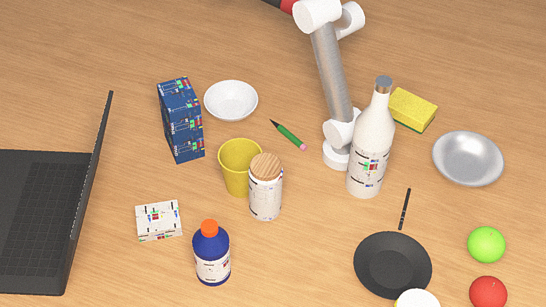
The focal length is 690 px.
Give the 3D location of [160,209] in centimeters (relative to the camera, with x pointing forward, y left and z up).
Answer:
(134.1, 22.0, -10.9)

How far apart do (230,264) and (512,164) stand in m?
0.65

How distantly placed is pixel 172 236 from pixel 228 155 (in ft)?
0.64

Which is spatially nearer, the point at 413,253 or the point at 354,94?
the point at 413,253

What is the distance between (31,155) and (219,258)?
0.51m

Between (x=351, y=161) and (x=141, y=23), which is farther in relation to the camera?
(x=141, y=23)

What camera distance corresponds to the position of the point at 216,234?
1.17 m

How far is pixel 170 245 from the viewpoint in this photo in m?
1.32

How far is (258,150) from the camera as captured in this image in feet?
4.45

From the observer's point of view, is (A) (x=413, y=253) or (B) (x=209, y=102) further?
(B) (x=209, y=102)

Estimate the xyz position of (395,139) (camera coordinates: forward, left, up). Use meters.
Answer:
(1.506, -0.270, 0.030)

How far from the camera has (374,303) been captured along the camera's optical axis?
1.26 meters

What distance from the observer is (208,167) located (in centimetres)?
144.8

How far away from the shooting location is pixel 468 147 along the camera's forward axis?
148.1 cm

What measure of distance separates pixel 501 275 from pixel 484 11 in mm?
787

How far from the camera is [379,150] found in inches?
50.59

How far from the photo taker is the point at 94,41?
66.46 inches
